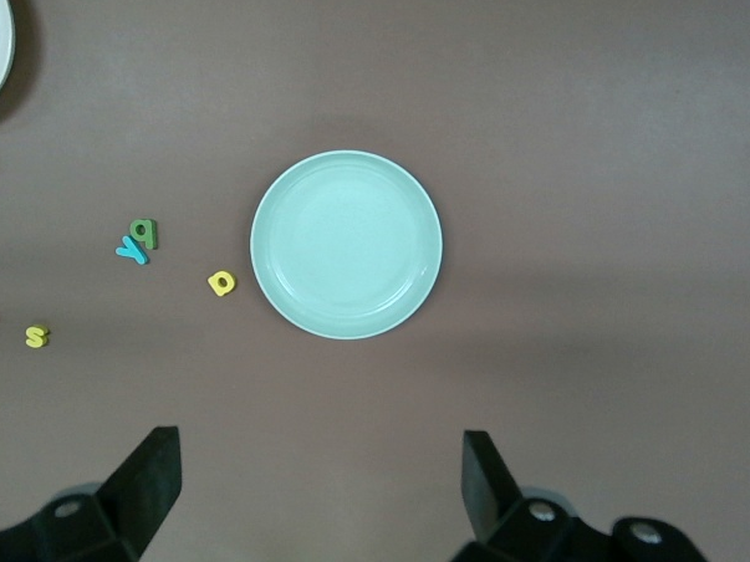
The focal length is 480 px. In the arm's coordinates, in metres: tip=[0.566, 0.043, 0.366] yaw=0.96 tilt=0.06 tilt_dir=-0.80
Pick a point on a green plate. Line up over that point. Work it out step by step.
Green plate: pixel (347, 244)
Where the gripper would land: (347, 261)
Offset right in the picture ≈ 0.000 m
Offset up in the picture ≈ 0.019 m
Picture right, in the arm's axes = (cos(yaw), sin(yaw)) = (cos(0.96), sin(0.96)) = (0.574, 0.819)
Picture up, in the arm's axes = (-sin(yaw), cos(yaw)) = (-0.819, 0.574)
Move = offset right · picture right + offset up · picture up = 0.000 · (0.574, 0.819) + 0.019 · (-0.819, 0.574) = (-0.016, 0.011) m
Goal = tip + move = (0.566, 0.043) + (-0.016, 0.011) = (0.550, 0.054) m
Distance to move = √((-0.016)² + 0.011²) = 0.019 m
Already lined up (within 0.02 m)? 0.019 < 0.02, so yes
